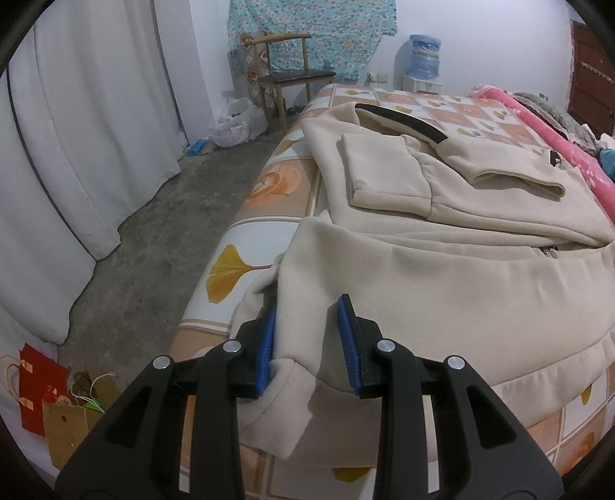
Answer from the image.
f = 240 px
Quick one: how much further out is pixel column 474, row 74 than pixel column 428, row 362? Approximately 46.4 in.
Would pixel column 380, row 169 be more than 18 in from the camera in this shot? No.
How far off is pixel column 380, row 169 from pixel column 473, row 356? Approximately 6.1 in.
